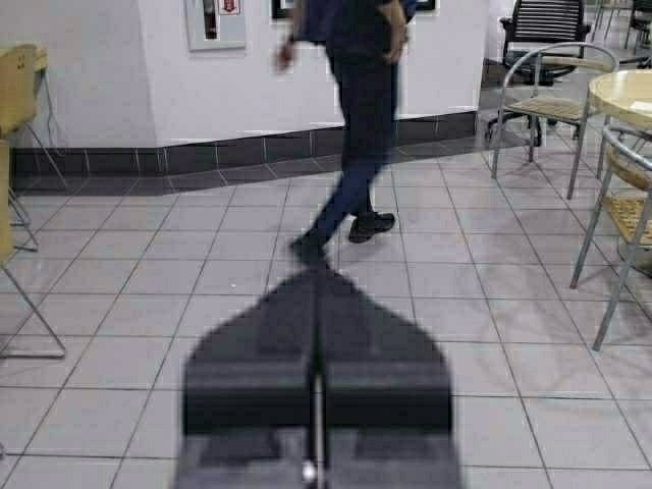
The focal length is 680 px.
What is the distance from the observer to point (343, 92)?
243.7cm

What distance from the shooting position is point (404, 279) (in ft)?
8.624

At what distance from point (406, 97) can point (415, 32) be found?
357 mm

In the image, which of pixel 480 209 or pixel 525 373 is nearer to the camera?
pixel 525 373

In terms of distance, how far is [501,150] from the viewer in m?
3.940

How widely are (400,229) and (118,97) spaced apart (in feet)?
5.135

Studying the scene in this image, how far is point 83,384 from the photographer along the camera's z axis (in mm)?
2108

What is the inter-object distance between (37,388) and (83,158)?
1.760 meters

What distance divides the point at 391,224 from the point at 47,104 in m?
1.840

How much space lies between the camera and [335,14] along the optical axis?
7.179 feet

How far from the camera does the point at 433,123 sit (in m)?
3.996

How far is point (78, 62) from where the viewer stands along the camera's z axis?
327.6cm

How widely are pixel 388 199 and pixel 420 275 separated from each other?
74.8 cm

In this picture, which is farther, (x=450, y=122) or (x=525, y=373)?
(x=450, y=122)

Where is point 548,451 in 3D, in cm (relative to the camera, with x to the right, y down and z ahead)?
(59.2, 50.2, 182.4)

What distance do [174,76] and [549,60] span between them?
2063 millimetres

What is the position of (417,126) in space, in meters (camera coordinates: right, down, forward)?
(0.519, -0.813, 3.969)

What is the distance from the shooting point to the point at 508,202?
328.3 centimetres

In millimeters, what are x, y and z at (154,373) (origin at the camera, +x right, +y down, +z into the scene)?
(-552, 343, 2150)

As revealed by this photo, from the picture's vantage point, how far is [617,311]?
2.427 m

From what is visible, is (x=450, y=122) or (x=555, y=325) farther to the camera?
(x=450, y=122)
